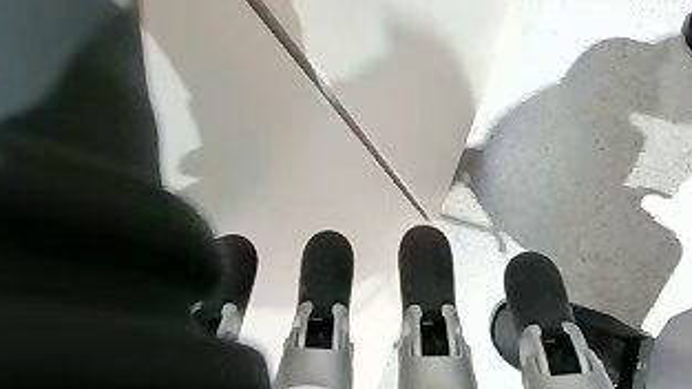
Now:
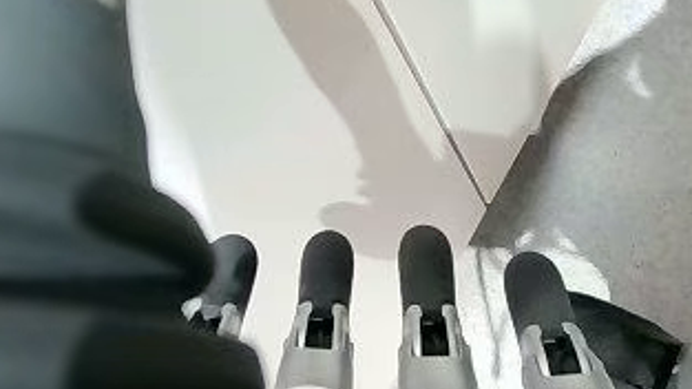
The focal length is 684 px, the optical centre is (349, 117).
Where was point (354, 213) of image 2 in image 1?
hidden
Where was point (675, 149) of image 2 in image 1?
[603, 137]
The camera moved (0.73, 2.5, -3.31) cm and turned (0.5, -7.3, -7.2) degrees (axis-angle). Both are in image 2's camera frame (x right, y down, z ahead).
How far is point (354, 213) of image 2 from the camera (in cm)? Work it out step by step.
In image 1: hidden, so can't triangulate
Depth ≈ 31.2 cm
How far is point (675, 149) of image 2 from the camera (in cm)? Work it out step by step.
In image 1: (603, 137)
Lens distortion: small
Corrected for the turn = (603, 137) rotated by (-0.5, 7.3, 7.2) degrees = (702, 184)
Disparity in y = 184 − 149 = 35 px
Pixels from centre = 184 − 117 = 67 px
Depth = (focal length × move down − pixels from centre × move ahead) / disparity = (684 × 2.5 − 67 × (-3.31)) / 35 = (1710 − (-221.77)) / 35 = 1931.77 / 35 = 55.2 cm
